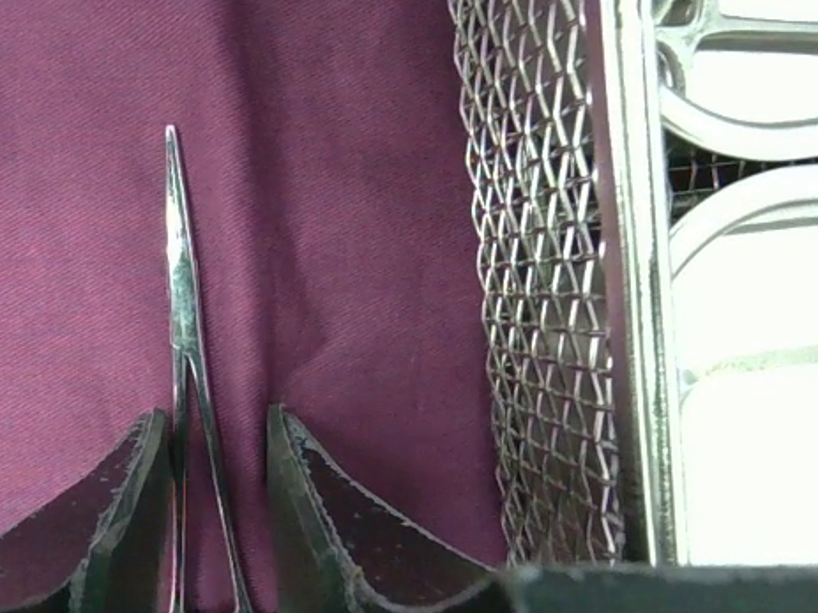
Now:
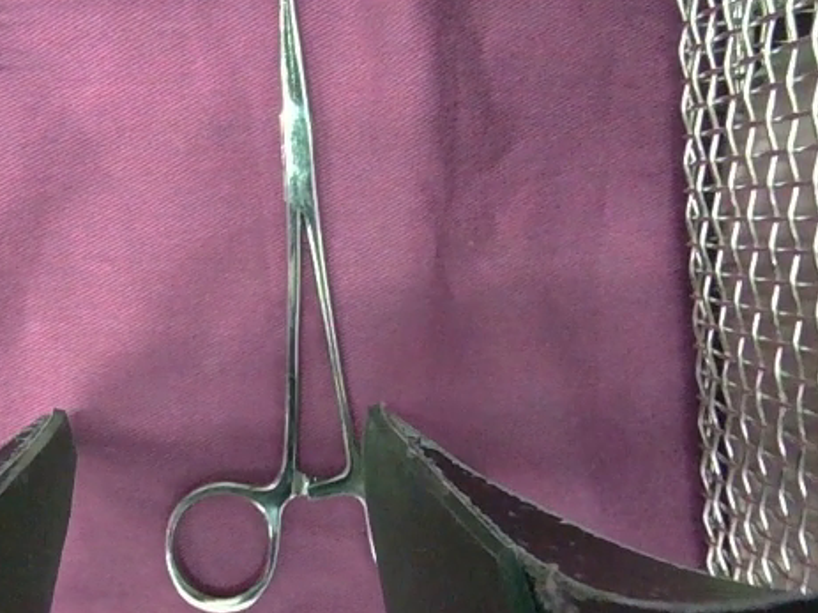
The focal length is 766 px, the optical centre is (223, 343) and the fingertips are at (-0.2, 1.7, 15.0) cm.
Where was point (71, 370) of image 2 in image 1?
out of view
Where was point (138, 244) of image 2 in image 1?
out of view
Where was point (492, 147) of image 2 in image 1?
[310, 343]
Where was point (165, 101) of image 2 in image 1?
[0, 287]
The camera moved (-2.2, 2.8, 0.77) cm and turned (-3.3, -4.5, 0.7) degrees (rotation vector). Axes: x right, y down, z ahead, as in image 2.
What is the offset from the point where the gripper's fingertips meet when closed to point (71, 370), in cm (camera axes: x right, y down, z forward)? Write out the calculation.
Match in image 1: out of view, so can't triangulate
Depth ≈ 15.5 cm
Right of the camera = (x − centre x) × depth / focal length = (71 − 223) × 15.5 / 766 = -3.1 cm
Down from the camera = (y − centre y) × depth / focal length = (370 − 343) × 15.5 / 766 = 0.5 cm
Offset = (right, down, depth) − fingertips = (-3.1, 0.5, 15.5) − (-0.2, 1.7, 15.0) = (-2.9, -1.2, 0.5) cm
Between the fingers? maybe
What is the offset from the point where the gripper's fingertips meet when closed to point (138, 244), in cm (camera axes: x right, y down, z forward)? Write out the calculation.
Match in image 1: out of view, so can't triangulate
Depth ≈ 15.2 cm
Right of the camera = (x − centre x) × depth / focal length = (138 − 223) × 15.2 / 766 = -1.7 cm
Down from the camera = (y − centre y) × depth / focal length = (244 − 343) × 15.2 / 766 = -2.0 cm
Offset = (right, down, depth) − fingertips = (-1.7, -2.0, 15.2) − (-0.2, 1.7, 15.0) = (-1.5, -3.7, 0.2) cm
Between the fingers? no
